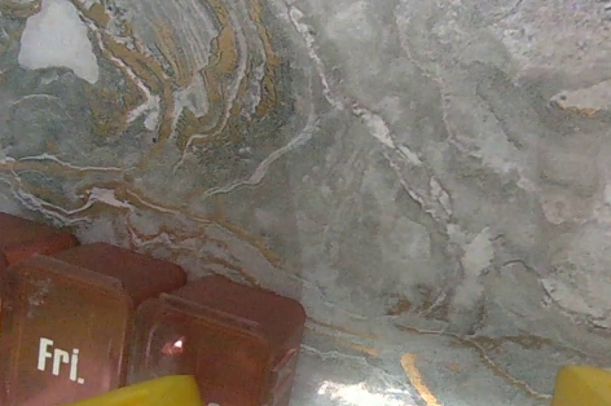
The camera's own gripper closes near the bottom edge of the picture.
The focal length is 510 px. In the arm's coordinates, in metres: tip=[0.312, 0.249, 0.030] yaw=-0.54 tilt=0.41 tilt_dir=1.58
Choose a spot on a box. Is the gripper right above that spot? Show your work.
Box: at (227, 332)
Going straight down, the gripper lands at: (391, 361)
Error right in the image ≈ -0.025 m
Error up in the image ≈ 0.013 m
Image right, in the arm's axes = (cos(yaw), sin(yaw)) = (cos(-0.54), sin(-0.54)) = (0.858, -0.514)
Image up, in the arm's axes = (-sin(yaw), cos(yaw)) = (0.514, 0.858)
Move = error right * image right + error up * image up = -0.025 * (0.858, -0.514) + 0.013 * (0.514, 0.858) = (-0.015, 0.024) m
New position = tip + move = (0.312, 0.249) + (-0.015, 0.024) = (0.297, 0.273) m
Distance to move = sqrt((-0.015)^2 + 0.024^2) = 0.028 m
Lined up (within 0.02 m)? 0.028 >= 0.02, so no
